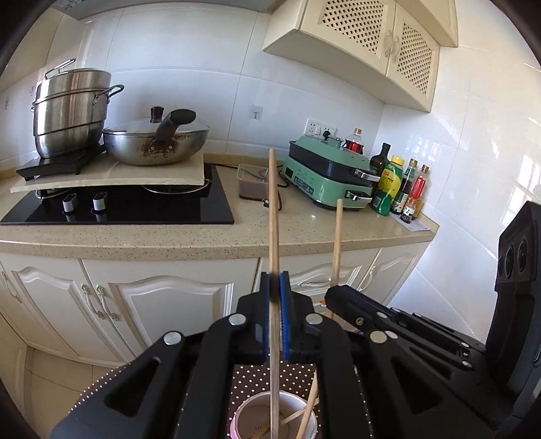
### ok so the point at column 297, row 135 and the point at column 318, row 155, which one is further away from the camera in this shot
The point at column 297, row 135.

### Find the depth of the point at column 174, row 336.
65 millimetres.

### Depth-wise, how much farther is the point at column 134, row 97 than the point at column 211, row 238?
177 millimetres.

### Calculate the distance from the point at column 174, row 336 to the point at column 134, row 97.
908 millimetres.

